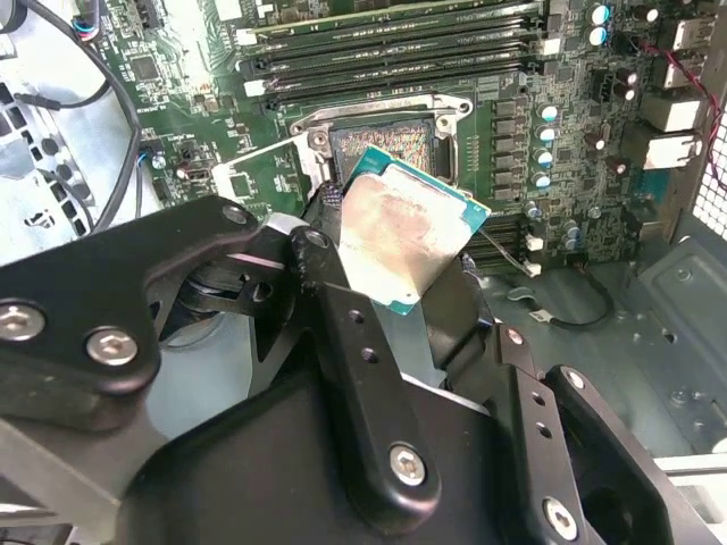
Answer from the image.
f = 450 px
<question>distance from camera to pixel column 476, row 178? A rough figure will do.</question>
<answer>roughly 273 millimeters</answer>
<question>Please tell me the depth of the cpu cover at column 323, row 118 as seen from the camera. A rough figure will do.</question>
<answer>roughly 252 millimeters</answer>
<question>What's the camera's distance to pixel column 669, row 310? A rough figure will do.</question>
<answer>roughly 233 millimeters</answer>
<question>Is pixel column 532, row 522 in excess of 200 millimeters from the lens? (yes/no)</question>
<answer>no</answer>
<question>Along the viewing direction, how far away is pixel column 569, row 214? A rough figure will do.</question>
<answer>roughly 286 millimeters</answer>
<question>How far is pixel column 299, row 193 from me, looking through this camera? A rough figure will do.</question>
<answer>roughly 280 millimeters</answer>
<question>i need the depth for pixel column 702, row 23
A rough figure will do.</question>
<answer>roughly 209 millimeters</answer>
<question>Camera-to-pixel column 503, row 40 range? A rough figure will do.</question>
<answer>roughly 226 millimeters</answer>
